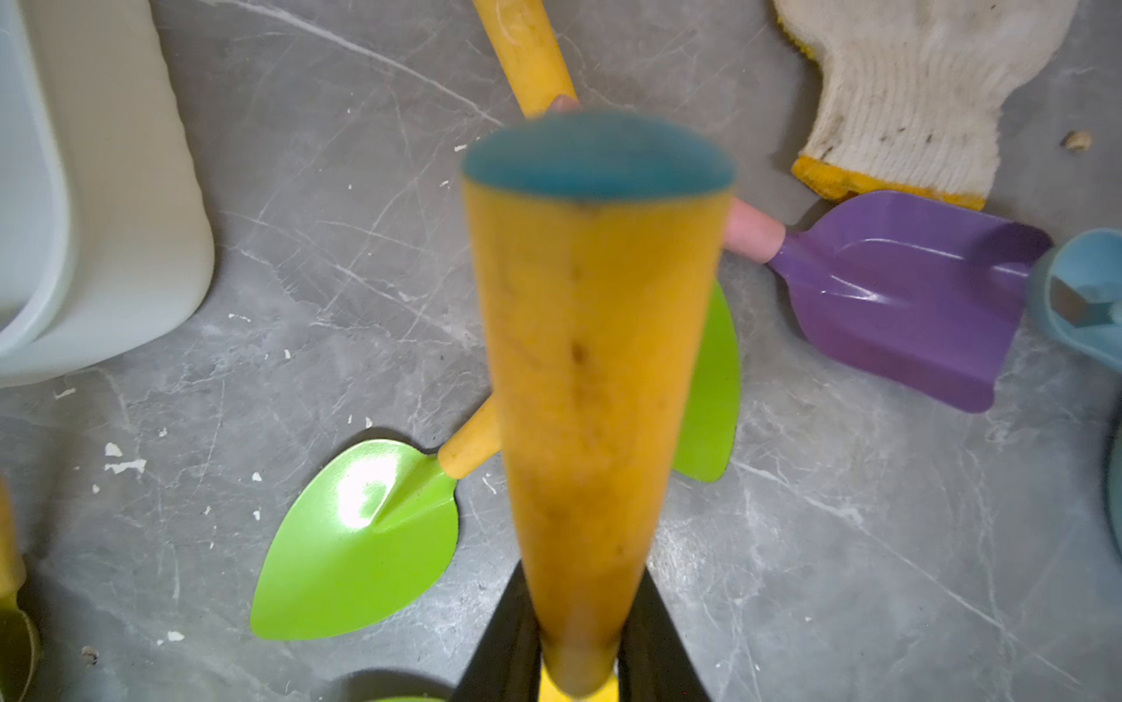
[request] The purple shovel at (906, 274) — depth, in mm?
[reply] 163
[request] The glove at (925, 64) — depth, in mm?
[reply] 161
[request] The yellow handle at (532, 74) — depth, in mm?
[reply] 154
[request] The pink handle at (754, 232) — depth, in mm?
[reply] 157
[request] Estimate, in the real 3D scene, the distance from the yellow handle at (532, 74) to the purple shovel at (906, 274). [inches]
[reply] 6.7
